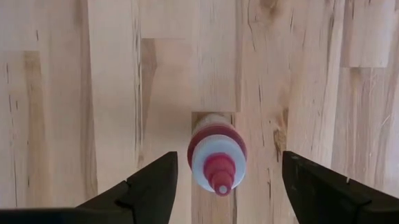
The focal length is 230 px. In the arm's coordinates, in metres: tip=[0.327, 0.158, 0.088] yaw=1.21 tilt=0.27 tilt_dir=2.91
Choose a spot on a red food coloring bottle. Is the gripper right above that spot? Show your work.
Red food coloring bottle: pixel (217, 157)
Where the gripper would land: (233, 159)
Gap right in the image ≈ -0.007 m
Gap up in the image ≈ 0.003 m
Image right, in the arm's axes = (cos(yaw), sin(yaw)) = (cos(1.21), sin(1.21)) = (0.353, 0.936)
Image up, in the arm's axes = (-sin(yaw), cos(yaw)) = (-0.936, 0.353)
Move = gap right · image right + gap up · image up = -0.007 · (0.353, 0.936) + 0.003 · (-0.936, 0.353) = (-0.005, -0.005) m
New position = tip + move = (0.327, 0.158) + (-0.005, -0.005) = (0.322, 0.153) m
Distance to move = √((-0.005)² + (-0.005)²) = 0.007 m
Lined up (within 0.02 m)? 0.007 < 0.02, so yes
